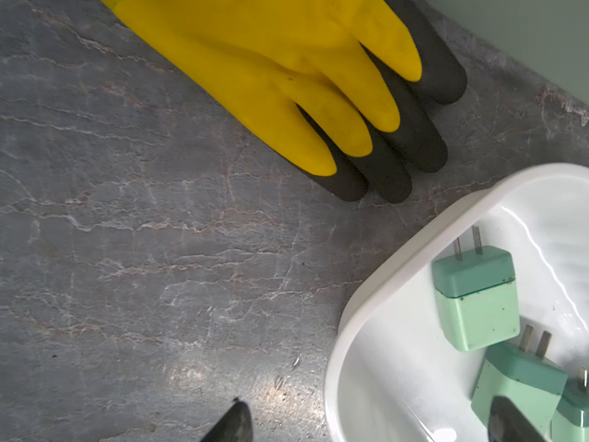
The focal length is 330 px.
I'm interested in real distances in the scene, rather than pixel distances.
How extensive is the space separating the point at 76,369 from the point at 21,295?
0.044m

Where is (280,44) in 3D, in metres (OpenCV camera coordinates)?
(-0.005, -0.077, 0.168)

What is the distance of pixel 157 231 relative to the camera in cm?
19.6

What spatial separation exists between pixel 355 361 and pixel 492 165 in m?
0.137

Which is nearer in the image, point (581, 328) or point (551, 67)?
point (551, 67)

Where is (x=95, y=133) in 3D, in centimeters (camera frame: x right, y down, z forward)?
(-9.6, -4.0, 19.4)

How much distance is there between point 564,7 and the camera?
115 mm

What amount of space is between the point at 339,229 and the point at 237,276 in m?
0.061

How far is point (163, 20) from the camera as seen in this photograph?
0.553 feet

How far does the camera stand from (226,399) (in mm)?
199

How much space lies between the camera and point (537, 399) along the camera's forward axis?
163mm

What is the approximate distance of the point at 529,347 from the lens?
18.8 centimetres

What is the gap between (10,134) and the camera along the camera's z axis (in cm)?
19.6

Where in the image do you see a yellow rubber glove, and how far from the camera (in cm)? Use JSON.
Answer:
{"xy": [276, 55], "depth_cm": 17.0}

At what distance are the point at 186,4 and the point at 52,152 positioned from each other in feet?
0.312

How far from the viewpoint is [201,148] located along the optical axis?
19.2 cm

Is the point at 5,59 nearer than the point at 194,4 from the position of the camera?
No

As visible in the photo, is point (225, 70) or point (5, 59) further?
point (5, 59)
